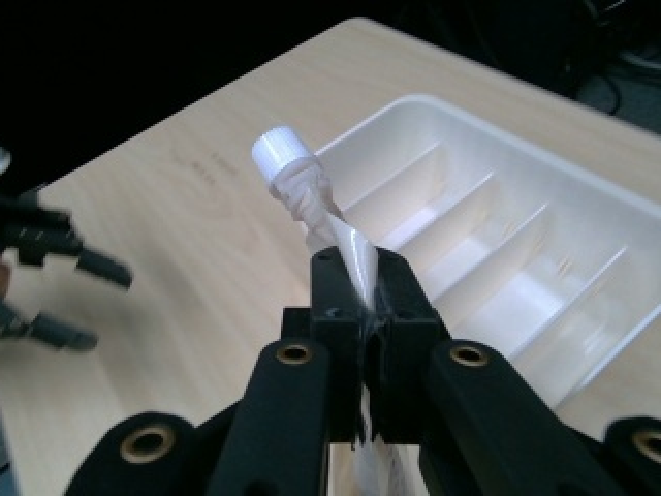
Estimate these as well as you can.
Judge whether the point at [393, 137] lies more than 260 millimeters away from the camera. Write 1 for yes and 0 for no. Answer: 1
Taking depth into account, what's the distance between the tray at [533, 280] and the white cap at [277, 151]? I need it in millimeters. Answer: ~297 millimeters
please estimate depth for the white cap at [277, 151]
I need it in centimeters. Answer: ~12 centimeters
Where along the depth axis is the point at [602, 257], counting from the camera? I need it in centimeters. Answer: ~32 centimeters
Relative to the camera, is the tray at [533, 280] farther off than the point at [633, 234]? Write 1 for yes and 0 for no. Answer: 1
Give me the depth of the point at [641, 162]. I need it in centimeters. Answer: ~41 centimeters
